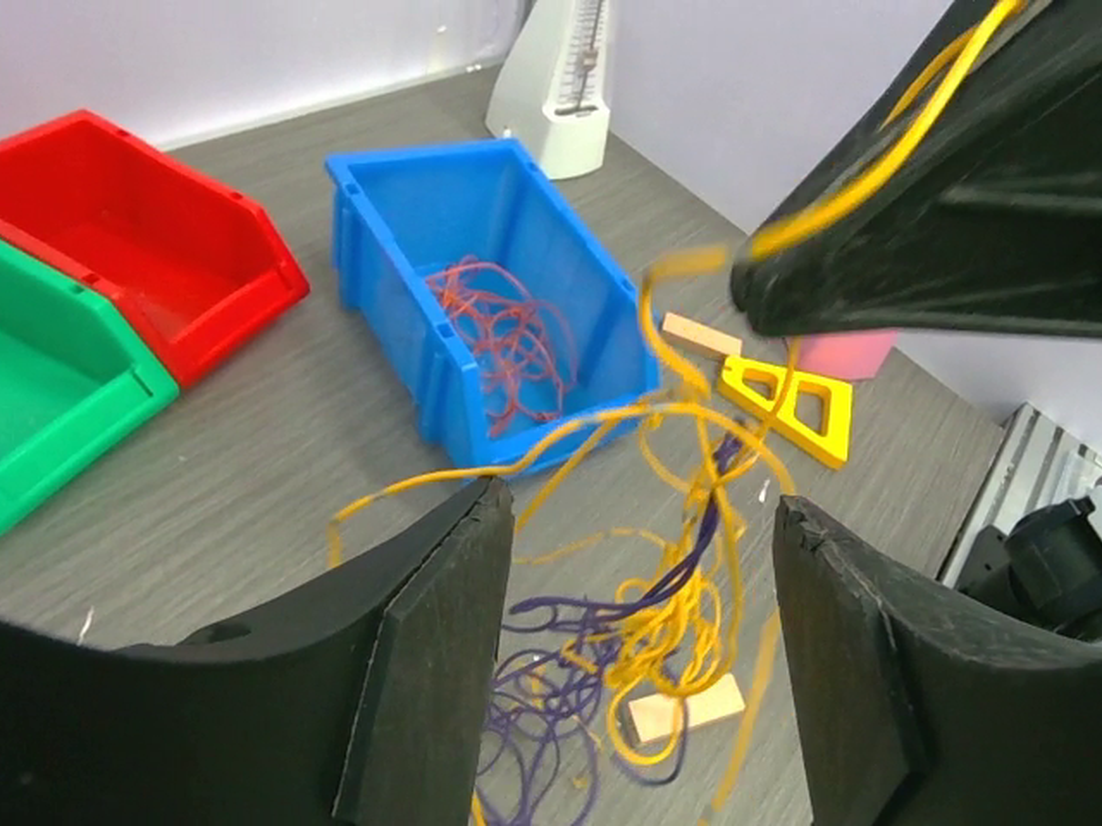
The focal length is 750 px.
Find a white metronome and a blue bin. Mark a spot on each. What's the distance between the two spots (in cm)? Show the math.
White metronome: pixel (546, 104), depth ≈ 71.4 cm
Blue bin: pixel (434, 205), depth ≈ 57.8 cm
Gap in the image plane ≈ 15.2 cm
Depth gap = 71.4 − 57.8 = 13.6 cm
Distance = √(gap in the image plane² + depth gap²) = √(15.2² + 13.6²) = 20.4 cm
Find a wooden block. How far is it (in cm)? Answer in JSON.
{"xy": [713, 704], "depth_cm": 46.3}
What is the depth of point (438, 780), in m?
0.099
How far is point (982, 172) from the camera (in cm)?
11.8
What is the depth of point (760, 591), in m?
0.545
